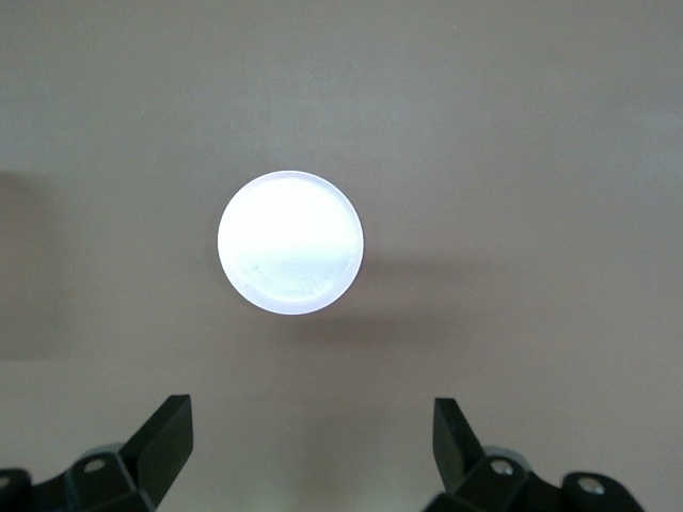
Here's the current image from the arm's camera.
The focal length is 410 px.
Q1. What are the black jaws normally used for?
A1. They are used for gripping and picking up objects.

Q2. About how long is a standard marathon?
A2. About 42 kilometres

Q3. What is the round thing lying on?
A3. A plain grey surface

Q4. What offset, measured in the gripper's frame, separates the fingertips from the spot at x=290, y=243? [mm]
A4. Move the gripper 55mm to the left, 34mm up and 382mm forward.

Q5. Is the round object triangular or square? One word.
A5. Neither

